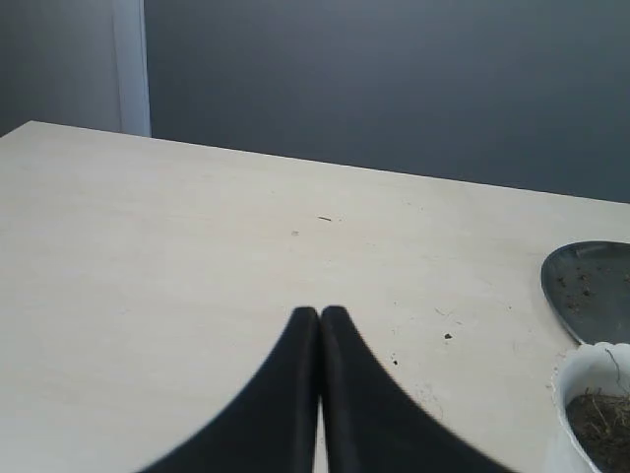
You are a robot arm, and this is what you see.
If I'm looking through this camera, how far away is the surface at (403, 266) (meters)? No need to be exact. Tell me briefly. Approximately 0.52 m.
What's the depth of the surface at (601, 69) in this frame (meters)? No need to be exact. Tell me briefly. I'd say 0.95 m.
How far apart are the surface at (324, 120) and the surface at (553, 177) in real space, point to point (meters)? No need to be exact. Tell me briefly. roughly 0.51 m
